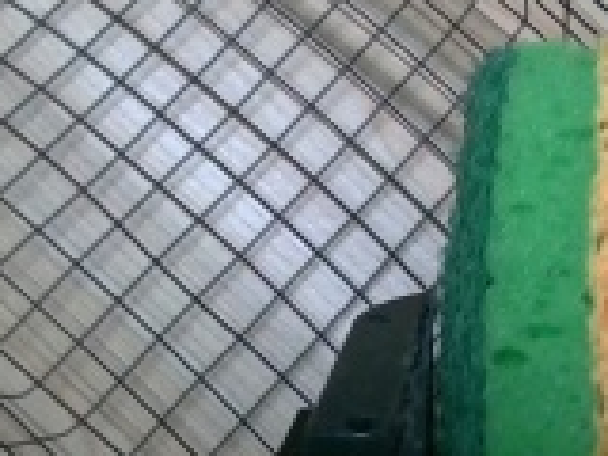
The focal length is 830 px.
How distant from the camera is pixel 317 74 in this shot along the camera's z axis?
0.211 meters

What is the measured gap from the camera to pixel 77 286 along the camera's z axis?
205mm

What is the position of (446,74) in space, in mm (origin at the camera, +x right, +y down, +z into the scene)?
(36, -38, 205)

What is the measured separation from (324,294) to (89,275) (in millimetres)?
54

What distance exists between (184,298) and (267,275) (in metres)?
0.020

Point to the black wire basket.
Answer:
(74, 233)

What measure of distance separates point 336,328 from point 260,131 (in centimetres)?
5.1

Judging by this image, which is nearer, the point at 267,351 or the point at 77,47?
the point at 267,351

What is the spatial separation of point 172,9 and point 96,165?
0.142 feet

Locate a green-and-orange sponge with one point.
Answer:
(564,366)

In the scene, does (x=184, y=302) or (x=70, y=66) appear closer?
(x=184, y=302)

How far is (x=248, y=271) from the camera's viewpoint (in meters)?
0.199

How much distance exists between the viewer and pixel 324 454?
0.074 m

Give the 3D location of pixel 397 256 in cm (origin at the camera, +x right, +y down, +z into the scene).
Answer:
(2.2, 0.7, 19.5)

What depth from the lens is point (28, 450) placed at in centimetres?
19.6

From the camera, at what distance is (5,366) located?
202mm

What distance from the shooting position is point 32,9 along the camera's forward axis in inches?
8.95

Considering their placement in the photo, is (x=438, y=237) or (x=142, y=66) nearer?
(x=438, y=237)

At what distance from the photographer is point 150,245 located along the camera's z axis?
205 mm
